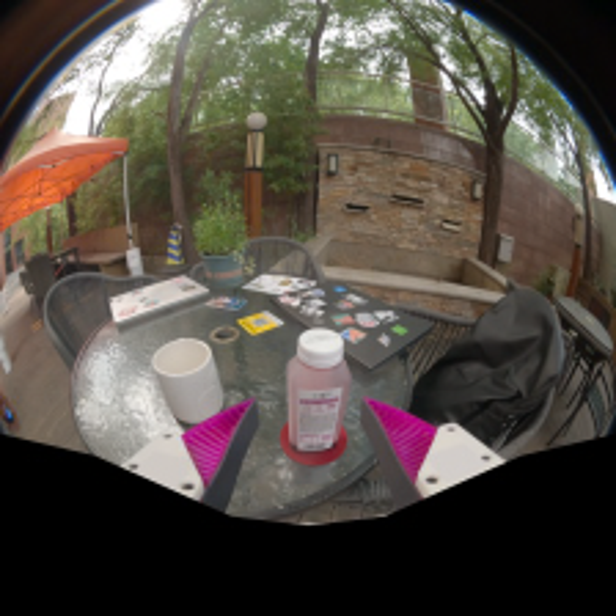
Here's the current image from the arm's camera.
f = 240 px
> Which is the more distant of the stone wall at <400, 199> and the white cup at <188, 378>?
stone wall
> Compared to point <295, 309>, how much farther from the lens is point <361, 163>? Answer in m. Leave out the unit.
2.30
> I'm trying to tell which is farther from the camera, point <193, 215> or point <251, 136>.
point <193, 215>
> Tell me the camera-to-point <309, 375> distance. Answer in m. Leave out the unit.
0.20
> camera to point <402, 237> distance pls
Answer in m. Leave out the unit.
3.20
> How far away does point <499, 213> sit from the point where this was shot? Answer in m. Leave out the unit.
2.62
